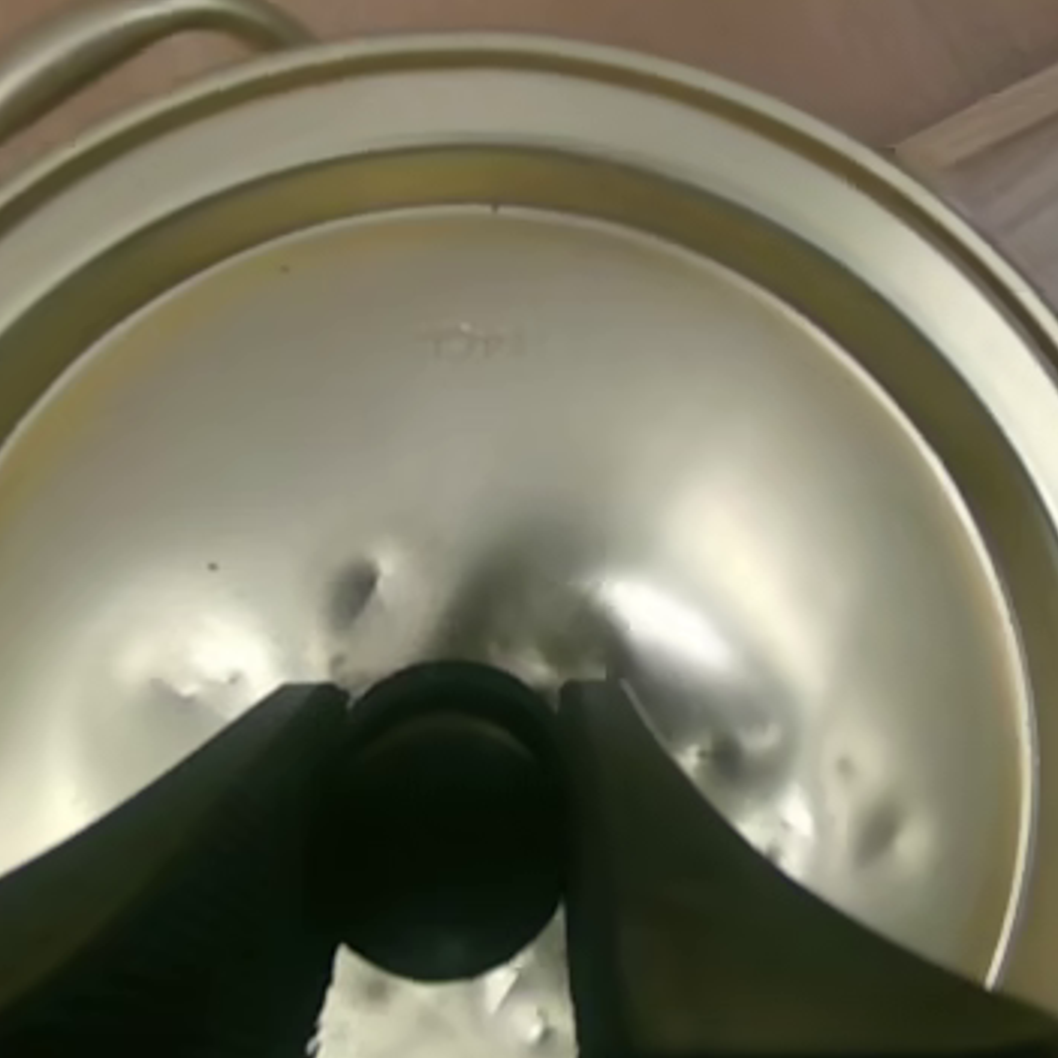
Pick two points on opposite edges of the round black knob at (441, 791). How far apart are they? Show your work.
Actual size ≈ 3.0 cm
Endpoints: (441, 664), (441, 981)
Apparent size = 981 − 664 = 317 px
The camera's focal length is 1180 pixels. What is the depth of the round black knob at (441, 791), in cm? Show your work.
Depth = focal length × actual size / apparent size = 1180 × 3.0 / 317 = 11.2 cm
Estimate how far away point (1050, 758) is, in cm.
14.8
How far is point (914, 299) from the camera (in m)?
0.146
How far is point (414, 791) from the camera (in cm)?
11.3
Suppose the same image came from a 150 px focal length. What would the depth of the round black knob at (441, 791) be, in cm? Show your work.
Depth = focal length × actual size / apparent size = 150 × 3.0 / 317 = 1.4 cm
